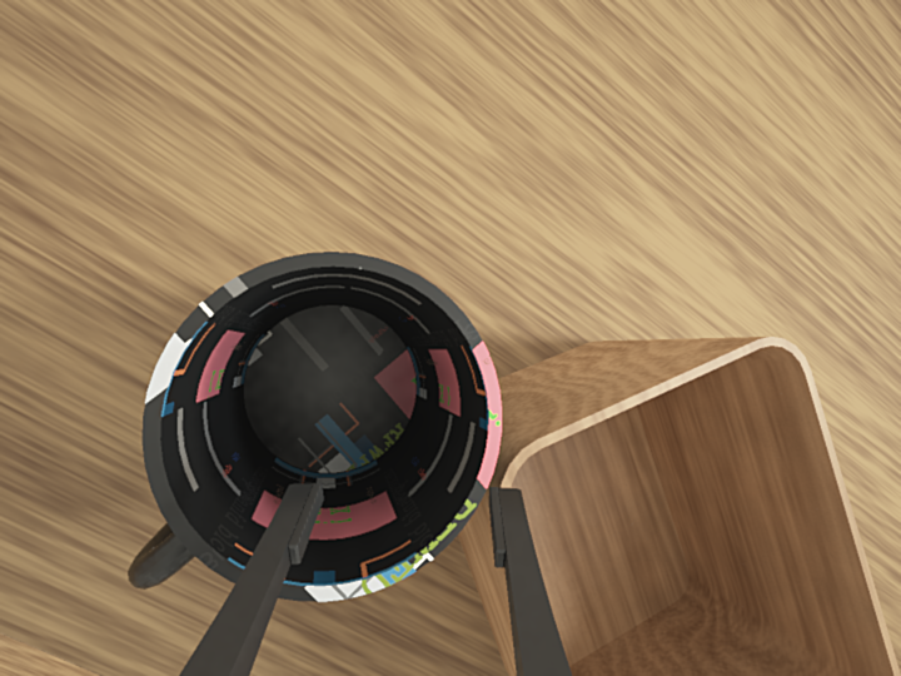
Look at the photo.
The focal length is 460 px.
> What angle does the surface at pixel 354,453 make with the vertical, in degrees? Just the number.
90
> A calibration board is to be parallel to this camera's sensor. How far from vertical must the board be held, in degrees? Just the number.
75
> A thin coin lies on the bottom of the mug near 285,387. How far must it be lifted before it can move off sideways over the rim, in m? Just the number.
0.117
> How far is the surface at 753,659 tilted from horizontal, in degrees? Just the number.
90
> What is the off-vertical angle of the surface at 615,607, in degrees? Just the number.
90
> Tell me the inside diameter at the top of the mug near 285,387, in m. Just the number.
0.089
